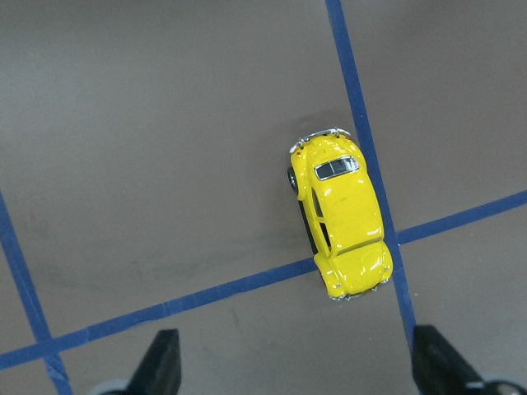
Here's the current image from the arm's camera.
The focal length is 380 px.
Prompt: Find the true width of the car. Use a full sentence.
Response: A grasp on the car requires a jaw opening of about 4.9 cm.

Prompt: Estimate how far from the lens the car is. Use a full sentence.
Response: Looking through the camera, the car is about 22.7 cm away.

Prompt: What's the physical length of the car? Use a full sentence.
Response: The longest measurement of the car is around 11.1 cm.

